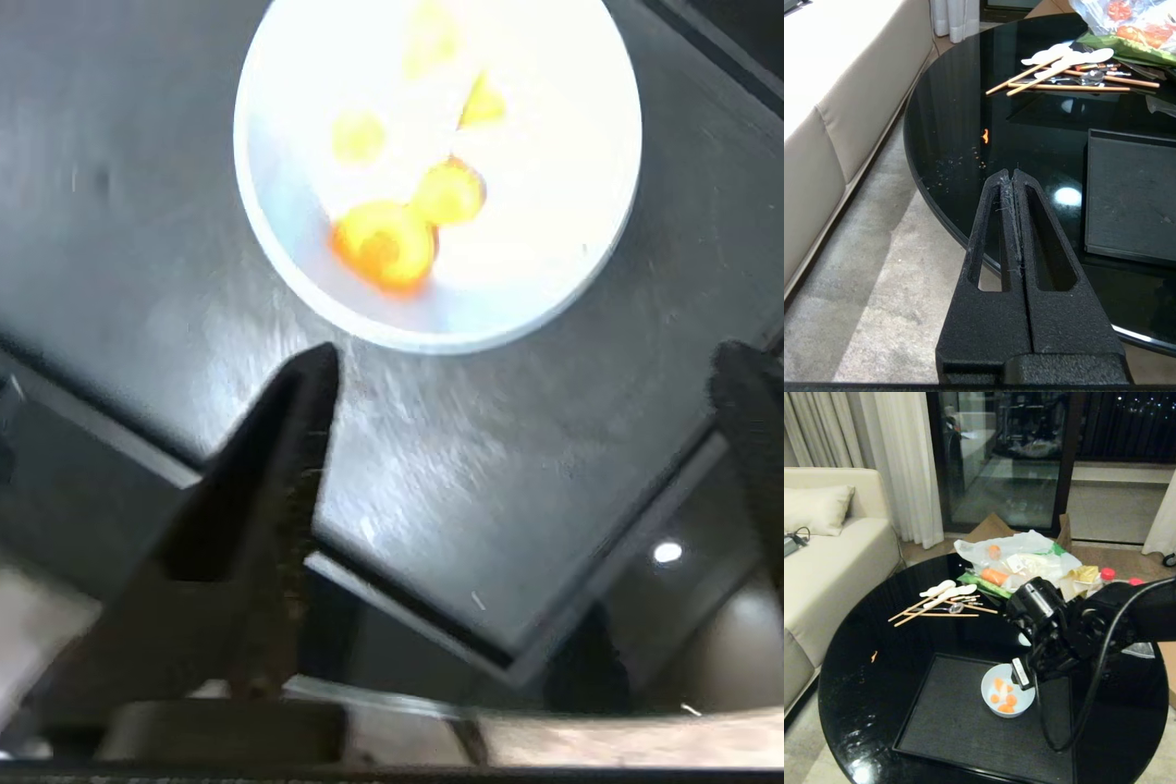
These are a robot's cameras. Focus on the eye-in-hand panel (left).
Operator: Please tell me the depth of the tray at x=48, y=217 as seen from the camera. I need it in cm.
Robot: 27.9 centimetres
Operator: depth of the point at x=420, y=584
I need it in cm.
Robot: 29.7 centimetres
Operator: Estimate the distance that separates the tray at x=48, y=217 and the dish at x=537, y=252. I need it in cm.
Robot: 18.3 centimetres
